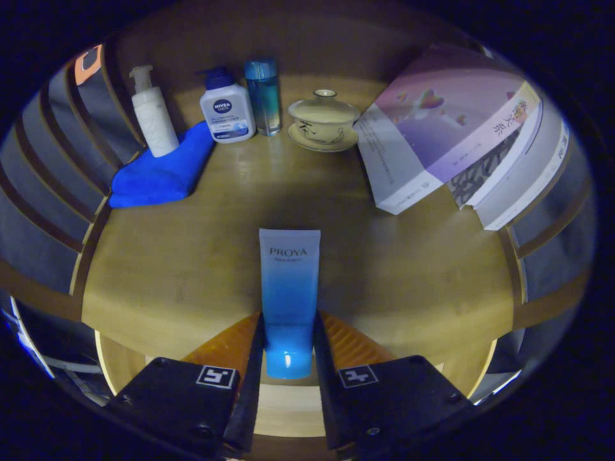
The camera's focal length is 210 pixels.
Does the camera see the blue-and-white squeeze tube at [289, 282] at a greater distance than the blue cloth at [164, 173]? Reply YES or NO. NO
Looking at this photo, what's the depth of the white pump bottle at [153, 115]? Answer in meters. Looking through the camera, the white pump bottle at [153, 115] is about 0.165 meters away.
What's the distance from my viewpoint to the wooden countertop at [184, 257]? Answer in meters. The depth of the wooden countertop at [184, 257] is 0.164 meters.
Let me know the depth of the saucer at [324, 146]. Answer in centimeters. Measured from the camera, the saucer at [324, 146] is 22.3 centimeters away.
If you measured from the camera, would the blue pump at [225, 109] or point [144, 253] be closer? Between the blue pump at [225, 109] and point [144, 253], the one closer to the camera is point [144, 253].
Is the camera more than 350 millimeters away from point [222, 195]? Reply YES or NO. NO
